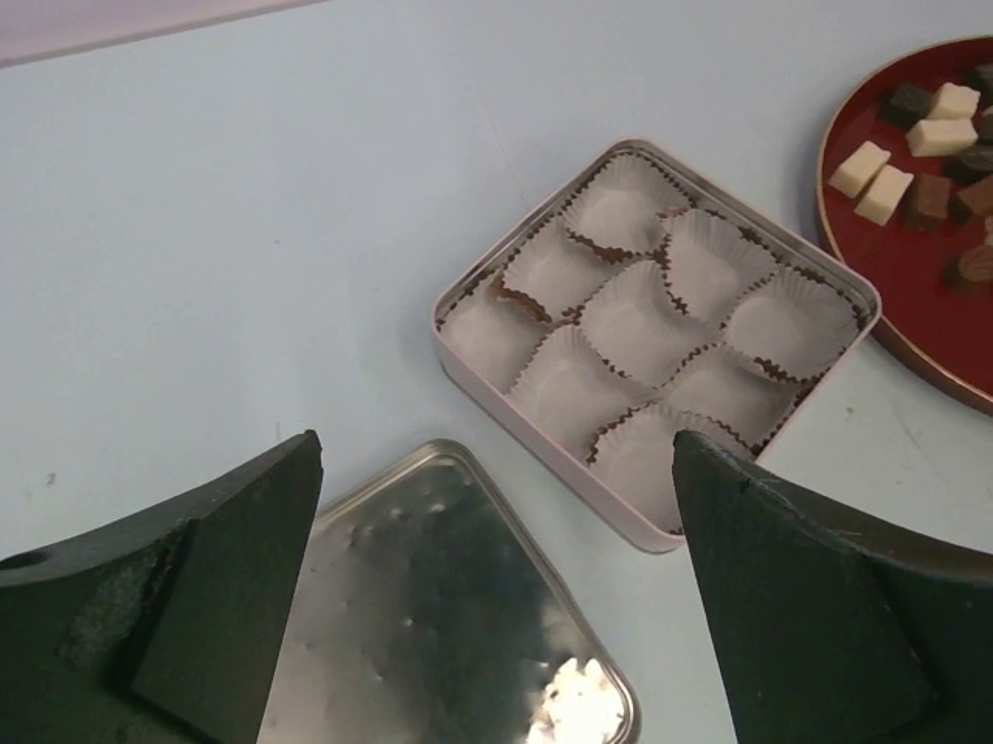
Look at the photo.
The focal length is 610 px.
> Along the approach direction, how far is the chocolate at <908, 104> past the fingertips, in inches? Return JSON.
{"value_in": 12.8}
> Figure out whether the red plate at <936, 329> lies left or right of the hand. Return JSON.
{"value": "right"}
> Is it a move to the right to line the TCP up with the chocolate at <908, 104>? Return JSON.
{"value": true}
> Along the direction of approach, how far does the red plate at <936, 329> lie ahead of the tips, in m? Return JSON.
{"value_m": 0.171}
